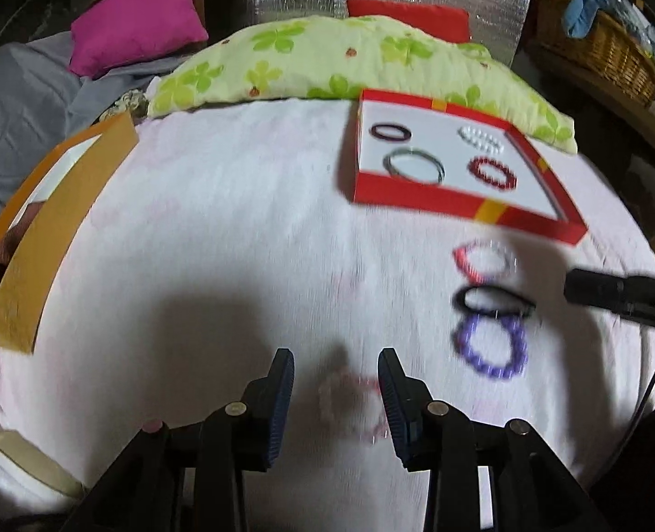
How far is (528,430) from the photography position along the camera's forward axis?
5.8cm

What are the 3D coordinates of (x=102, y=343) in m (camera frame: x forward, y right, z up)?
(0.155, -0.170, -0.054)

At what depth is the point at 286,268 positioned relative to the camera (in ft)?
0.645

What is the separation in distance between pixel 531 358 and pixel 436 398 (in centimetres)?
8.6

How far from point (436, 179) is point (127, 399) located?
1.071 ft

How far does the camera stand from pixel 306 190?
0.824 feet

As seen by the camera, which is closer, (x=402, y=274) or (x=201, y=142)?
(x=402, y=274)

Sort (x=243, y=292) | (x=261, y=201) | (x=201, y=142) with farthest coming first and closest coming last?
(x=201, y=142)
(x=261, y=201)
(x=243, y=292)

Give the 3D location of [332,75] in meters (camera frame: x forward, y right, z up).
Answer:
(0.379, 0.006, 0.310)

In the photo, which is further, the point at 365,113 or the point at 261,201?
the point at 365,113

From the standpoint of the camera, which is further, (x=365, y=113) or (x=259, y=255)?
(x=365, y=113)

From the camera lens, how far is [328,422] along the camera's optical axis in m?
0.139

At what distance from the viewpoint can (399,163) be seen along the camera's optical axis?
27.9 cm

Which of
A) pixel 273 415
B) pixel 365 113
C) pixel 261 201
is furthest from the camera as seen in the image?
pixel 365 113

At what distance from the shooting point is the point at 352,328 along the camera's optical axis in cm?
17.2

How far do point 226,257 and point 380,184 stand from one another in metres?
0.136

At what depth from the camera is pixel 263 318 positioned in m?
0.174

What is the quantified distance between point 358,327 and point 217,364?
0.299 feet

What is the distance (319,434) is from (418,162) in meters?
0.276

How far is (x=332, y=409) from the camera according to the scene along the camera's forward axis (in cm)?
14.3

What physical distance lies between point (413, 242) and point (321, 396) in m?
0.137

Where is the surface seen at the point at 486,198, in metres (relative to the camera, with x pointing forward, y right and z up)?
(0.210, 0.136, 0.061)

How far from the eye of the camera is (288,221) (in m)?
0.225
